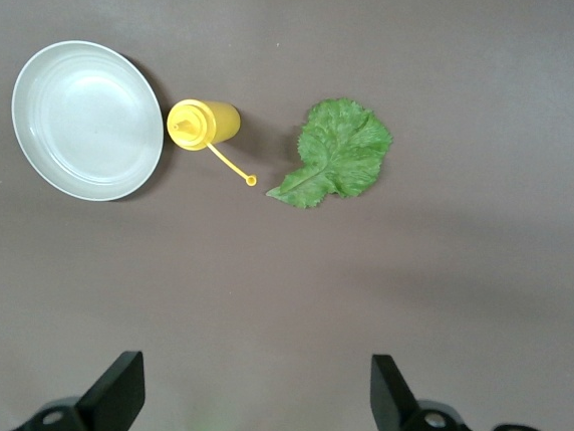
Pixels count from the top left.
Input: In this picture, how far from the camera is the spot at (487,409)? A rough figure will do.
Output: approximately 600 mm
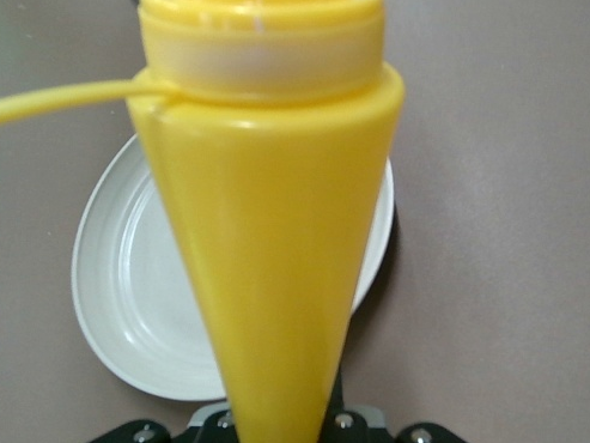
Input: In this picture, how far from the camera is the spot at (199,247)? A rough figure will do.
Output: approximately 86 mm
